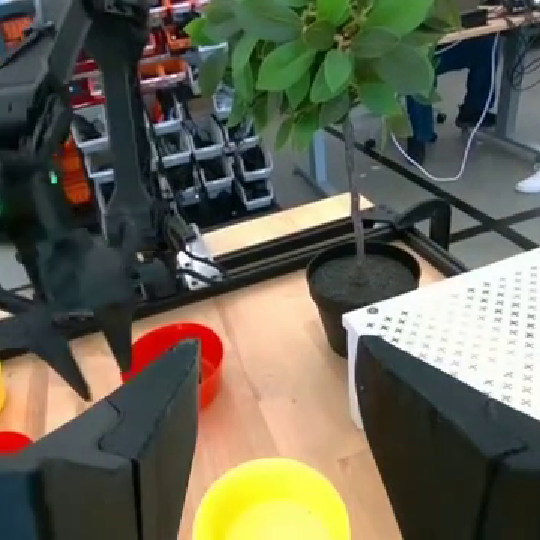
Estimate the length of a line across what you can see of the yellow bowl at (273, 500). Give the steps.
True size ≈ 10.8 cm
Edge pixels: (203, 498), (339, 498)
Size in the image = 339 - 203 = 136 px
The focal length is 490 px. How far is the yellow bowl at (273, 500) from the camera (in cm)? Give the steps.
Depth = focal length * true size / size in the image = 490 * 10.8 / 136 = 38.9 cm
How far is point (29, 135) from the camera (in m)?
0.379
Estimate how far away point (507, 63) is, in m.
2.578
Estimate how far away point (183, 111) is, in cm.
221.9
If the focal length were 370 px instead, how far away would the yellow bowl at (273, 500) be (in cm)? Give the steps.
Depth = focal length * true size / size in the image = 370 * 10.8 / 136 = 29.4 cm
